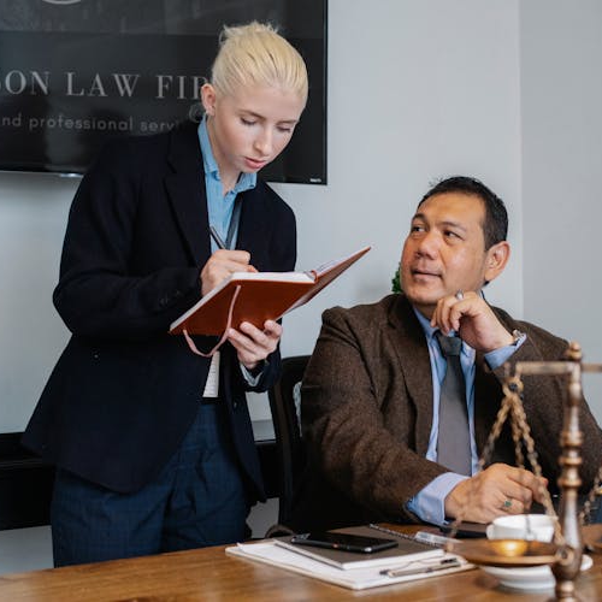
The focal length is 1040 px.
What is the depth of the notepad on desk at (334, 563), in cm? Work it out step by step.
Edges: (227, 547), (472, 568)
Real size parallel to the image plane ≈ 31.6 cm
Size in pixels = √((472 − 227)² + (568 − 547)²) = 246 px
Distance from the camera = focal length × real size ÷ size in pixels = 1040 × 31.6 ÷ 246 = 133.6 cm
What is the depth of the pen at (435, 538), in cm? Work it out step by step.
Edges: (416, 532), (456, 541)
Real size parallel to the image plane ≈ 5.8 cm
Size in pixels = √((456 − 416)² + (541 − 532)²) = 41 px
Distance from the camera = focal length × real size ÷ size in pixels = 1040 × 5.8 ÷ 41 = 147.1 cm
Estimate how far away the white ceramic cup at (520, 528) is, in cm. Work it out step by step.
Edges: (487, 526), (554, 529)
Real size parallel to the image plane ≈ 8.0 cm
Size in pixels = √((554 − 487)² + (529 − 526)²) = 67 px
Distance from the camera = focal length × real size ÷ size in pixels = 1040 × 8.0 ÷ 67 = 124.2 cm
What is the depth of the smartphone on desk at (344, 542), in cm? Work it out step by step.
Edges: (294, 535), (392, 549)
Real size parallel to the image plane ≈ 13.4 cm
Size in pixels = √((392 − 294)² + (549 − 535)²) = 99 px
Distance from the camera = focal length × real size ÷ size in pixels = 1040 × 13.4 ÷ 99 = 140.8 cm
